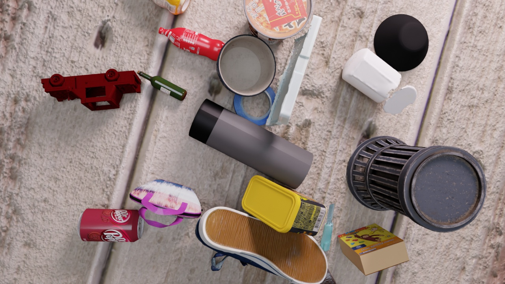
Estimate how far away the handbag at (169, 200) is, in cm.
67.2
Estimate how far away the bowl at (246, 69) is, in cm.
70.7
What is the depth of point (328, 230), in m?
0.718
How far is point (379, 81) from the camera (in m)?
0.702
